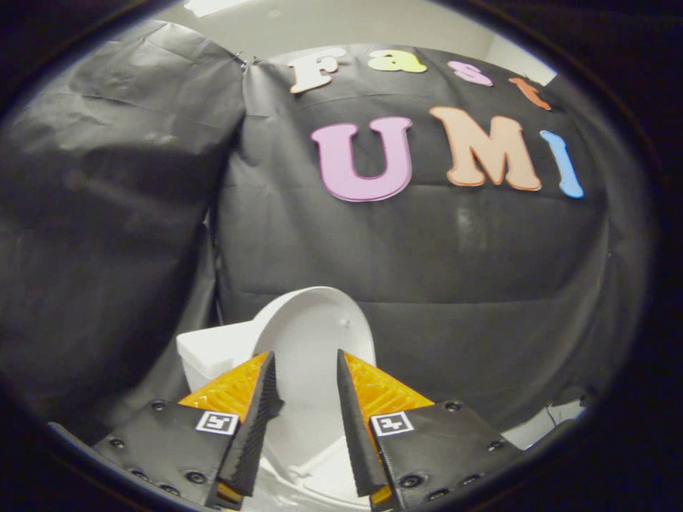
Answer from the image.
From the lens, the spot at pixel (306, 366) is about 314 mm away.
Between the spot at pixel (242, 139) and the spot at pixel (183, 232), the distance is 455 mm.
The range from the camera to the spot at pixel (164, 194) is 438 mm.
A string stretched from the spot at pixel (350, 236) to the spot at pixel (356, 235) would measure 19 mm.
